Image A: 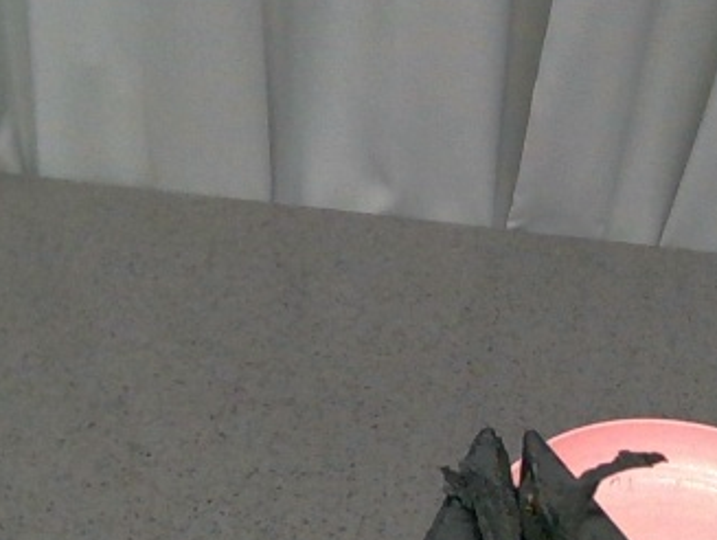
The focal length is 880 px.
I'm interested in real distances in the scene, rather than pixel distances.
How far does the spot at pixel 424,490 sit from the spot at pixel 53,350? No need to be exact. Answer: 26 cm
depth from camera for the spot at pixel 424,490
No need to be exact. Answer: 47 cm
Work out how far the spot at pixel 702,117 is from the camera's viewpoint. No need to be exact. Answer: 64 cm
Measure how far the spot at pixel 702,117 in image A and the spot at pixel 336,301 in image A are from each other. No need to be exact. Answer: 30 cm
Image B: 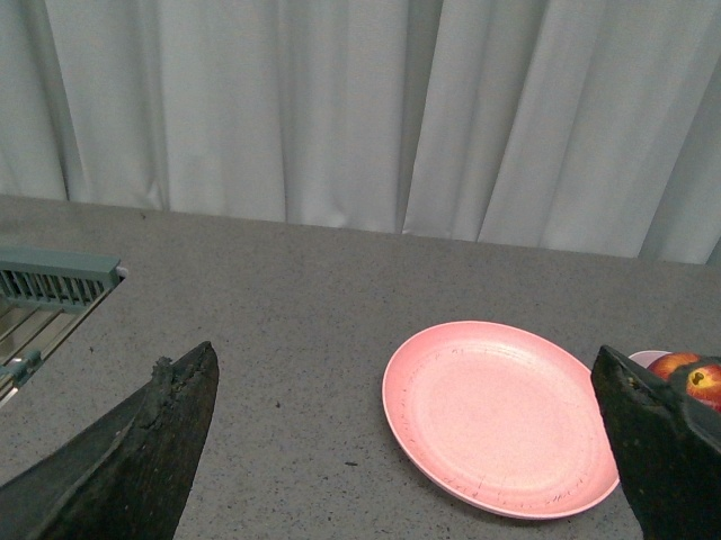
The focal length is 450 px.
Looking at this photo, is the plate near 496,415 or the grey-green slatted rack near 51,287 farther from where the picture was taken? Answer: The grey-green slatted rack
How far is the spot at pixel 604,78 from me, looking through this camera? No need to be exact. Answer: 60 cm
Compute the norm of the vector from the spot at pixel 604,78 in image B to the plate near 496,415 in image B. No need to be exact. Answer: 48 cm
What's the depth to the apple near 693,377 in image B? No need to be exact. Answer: 41 cm
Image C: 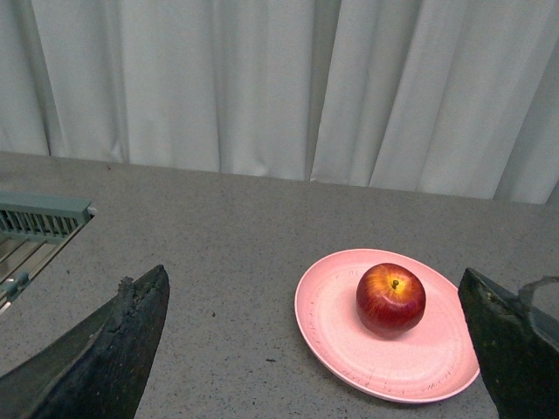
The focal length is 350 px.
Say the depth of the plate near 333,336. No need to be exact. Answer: 41 cm
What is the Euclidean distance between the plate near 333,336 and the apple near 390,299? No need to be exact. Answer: 8 cm
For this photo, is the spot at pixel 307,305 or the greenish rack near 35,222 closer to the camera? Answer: The spot at pixel 307,305
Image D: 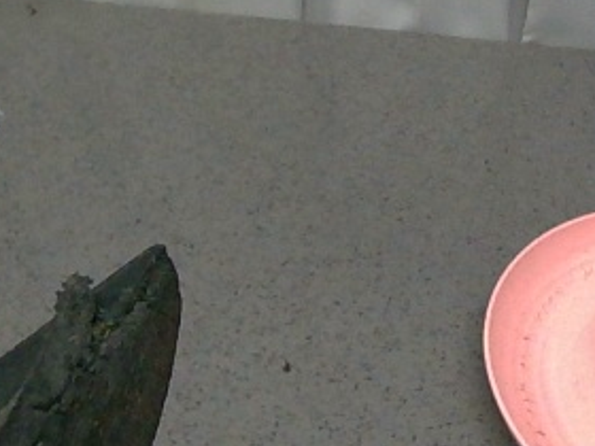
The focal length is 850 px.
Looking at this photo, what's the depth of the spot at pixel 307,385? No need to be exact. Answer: 45 cm
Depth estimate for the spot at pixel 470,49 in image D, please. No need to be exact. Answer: 71 cm
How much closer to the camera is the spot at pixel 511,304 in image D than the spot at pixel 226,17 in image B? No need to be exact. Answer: 15 cm
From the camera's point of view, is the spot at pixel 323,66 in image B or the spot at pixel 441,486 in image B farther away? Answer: The spot at pixel 323,66 in image B
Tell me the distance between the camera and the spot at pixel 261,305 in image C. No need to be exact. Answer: 46 cm
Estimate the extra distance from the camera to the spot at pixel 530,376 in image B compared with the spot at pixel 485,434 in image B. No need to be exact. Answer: 7 cm
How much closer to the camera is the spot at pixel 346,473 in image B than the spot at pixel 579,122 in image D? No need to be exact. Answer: 24 cm
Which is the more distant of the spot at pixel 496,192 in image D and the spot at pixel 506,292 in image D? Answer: The spot at pixel 496,192 in image D
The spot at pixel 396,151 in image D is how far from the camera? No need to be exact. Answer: 60 cm
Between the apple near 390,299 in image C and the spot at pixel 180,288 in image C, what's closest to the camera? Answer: The apple near 390,299 in image C
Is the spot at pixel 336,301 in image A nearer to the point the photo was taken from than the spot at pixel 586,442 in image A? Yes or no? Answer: No
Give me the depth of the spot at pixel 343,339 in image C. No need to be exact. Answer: 41 cm
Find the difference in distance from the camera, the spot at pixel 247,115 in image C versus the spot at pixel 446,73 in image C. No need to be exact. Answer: 10 cm
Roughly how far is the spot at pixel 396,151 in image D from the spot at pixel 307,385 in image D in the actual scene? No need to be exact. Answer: 21 cm
